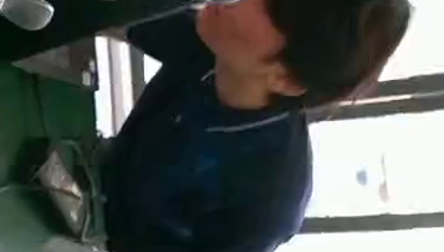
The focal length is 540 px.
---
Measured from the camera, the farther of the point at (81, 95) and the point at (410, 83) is the point at (410, 83).
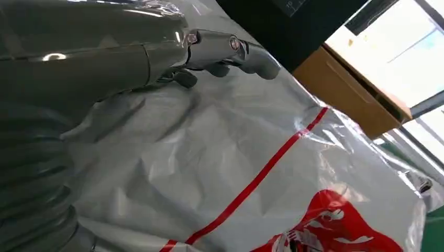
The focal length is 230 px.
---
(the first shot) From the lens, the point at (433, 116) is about 1846 mm away.
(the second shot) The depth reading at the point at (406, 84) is 2150 mm.
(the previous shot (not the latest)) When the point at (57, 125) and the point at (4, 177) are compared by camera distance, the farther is the point at (57, 125).
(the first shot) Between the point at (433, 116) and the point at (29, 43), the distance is 1607 mm.
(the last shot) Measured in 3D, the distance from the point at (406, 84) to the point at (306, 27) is 2530 mm.
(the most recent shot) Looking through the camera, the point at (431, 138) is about 2310 mm away.
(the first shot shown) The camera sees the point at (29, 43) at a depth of 475 mm.
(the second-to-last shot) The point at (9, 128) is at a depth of 466 mm.
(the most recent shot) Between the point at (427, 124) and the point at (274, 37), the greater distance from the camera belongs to the point at (427, 124).
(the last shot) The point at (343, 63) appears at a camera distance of 316 mm.
